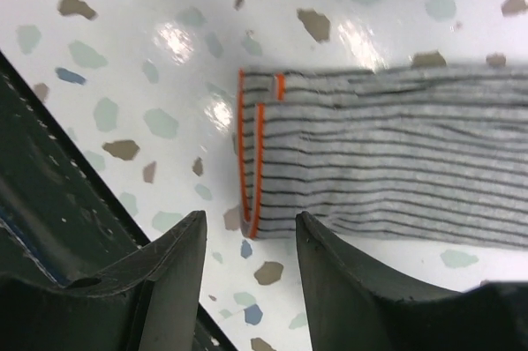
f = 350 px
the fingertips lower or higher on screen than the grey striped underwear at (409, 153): lower
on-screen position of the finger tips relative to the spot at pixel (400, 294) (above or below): above
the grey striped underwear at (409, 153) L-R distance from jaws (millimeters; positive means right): +80
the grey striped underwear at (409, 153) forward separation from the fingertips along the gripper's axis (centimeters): 4
